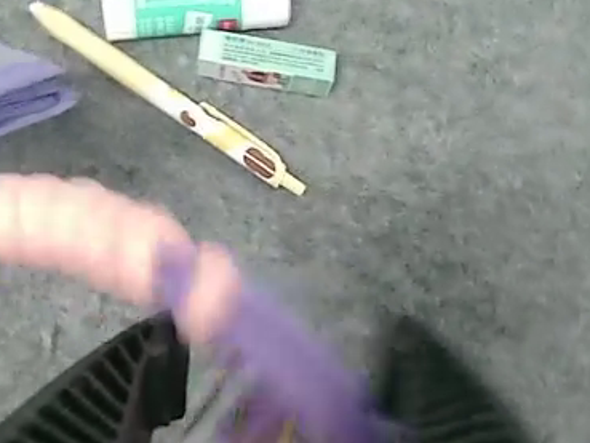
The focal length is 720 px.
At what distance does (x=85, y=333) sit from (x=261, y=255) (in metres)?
0.08

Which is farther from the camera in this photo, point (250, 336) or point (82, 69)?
point (82, 69)

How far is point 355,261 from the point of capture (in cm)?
30.4

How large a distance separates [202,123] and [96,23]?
7.3cm

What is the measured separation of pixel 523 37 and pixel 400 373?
0.927 feet

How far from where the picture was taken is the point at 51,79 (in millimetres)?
289

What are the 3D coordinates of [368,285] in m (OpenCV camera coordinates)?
(0.030, 0.027, 0.301)

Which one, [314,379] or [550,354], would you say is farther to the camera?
[550,354]

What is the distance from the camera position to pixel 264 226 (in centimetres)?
30.5

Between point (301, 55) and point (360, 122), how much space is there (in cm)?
4.1

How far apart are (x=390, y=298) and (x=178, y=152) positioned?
0.361 ft

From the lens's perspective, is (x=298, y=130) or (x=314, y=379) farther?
(x=298, y=130)

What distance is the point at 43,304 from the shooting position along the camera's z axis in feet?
0.92

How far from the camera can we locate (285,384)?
12.3 cm

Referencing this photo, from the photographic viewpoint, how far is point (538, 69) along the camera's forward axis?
35.2 centimetres

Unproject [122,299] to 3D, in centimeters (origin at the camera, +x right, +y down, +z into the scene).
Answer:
(-6.9, 3.1, 28.6)

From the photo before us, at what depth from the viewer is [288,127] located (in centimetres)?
32.3

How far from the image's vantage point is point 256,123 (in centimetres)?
32.2

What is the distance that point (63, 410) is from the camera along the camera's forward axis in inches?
3.93

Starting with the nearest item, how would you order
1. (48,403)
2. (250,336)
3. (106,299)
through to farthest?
(48,403), (250,336), (106,299)

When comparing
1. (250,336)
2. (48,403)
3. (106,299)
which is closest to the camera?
(48,403)

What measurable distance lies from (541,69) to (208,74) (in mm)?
159

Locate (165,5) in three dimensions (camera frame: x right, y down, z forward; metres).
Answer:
(-0.058, -0.096, 0.318)
